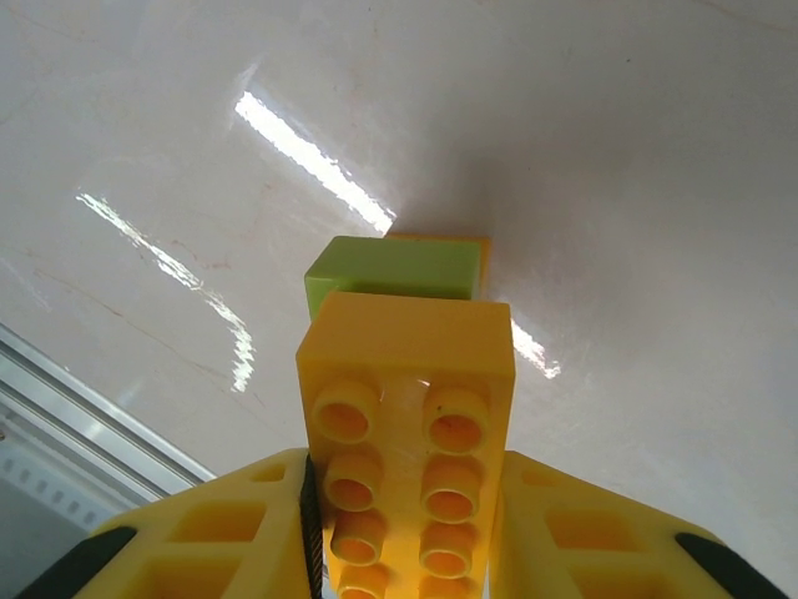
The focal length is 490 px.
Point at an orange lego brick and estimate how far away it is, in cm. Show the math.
Location: (405, 377)
Endpoints: (309, 445), (504, 445)
Apparent size = 504 - 309 = 195 px
Real size ≈ 3.1 cm
Distance from the camera = focal length · real size / apparent size = 490 · 3.1 / 195 = 7.8 cm
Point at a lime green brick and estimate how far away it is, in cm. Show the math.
Location: (362, 265)
Endpoints: (306, 279), (479, 259)
Apparent size = √((479 - 306)² + (279 - 259)²) = 174 px
Real size ≈ 3.4 cm
Distance from the camera = focal length · real size / apparent size = 490 · 3.4 / 174 = 9.6 cm
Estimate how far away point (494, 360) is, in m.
0.071
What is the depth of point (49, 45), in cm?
14.3
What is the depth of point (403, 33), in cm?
11.9
